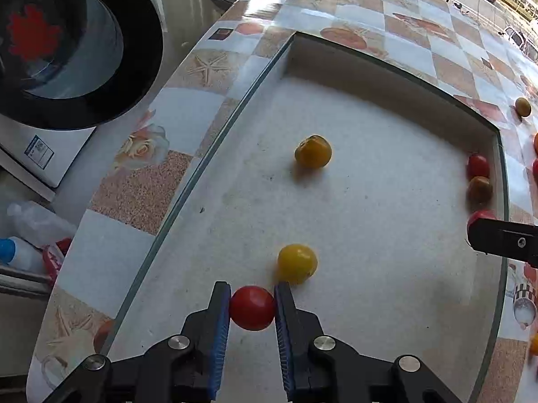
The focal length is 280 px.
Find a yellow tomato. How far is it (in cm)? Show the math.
Location: (295, 259)
Edges: (277, 263), (317, 263)
Apparent size = 317 − 277 = 40 px
Actual size ≈ 2.2 cm
Depth = focal length × actual size ÷ apparent size = 280 × 2.2 ÷ 40 = 15.4 cm
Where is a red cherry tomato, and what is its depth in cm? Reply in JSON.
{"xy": [251, 303], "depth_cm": 11.1}
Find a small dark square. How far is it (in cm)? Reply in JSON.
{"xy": [221, 34], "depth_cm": 25.0}
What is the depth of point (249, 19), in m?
0.261
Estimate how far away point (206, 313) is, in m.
0.096
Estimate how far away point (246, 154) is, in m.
0.191
